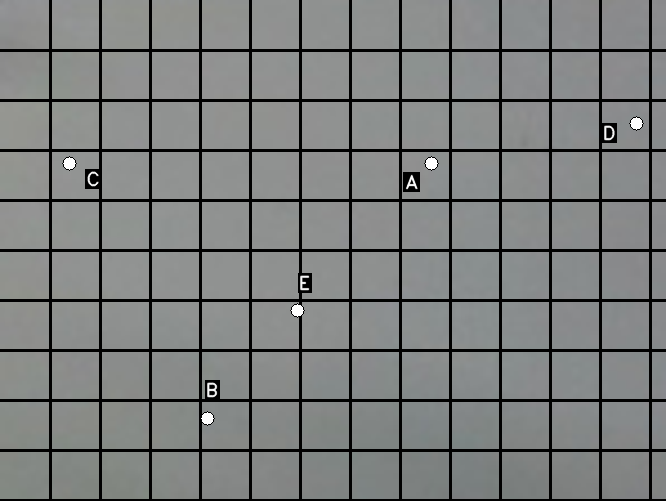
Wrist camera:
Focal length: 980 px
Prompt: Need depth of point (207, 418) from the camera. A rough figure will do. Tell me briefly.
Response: 7 inches from the camera.

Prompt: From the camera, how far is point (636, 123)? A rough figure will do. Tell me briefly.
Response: Around 10 inches.

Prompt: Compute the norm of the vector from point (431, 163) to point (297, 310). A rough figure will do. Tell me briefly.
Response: approx 2 inches

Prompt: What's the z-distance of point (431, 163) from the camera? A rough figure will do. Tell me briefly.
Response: Looks like 9 inches.

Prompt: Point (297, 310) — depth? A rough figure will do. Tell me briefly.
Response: The camera is 8 inches from point (297, 310).

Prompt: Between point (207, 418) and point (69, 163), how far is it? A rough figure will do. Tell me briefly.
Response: The distance is about 3 inches.

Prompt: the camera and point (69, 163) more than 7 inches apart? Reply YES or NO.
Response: YES.

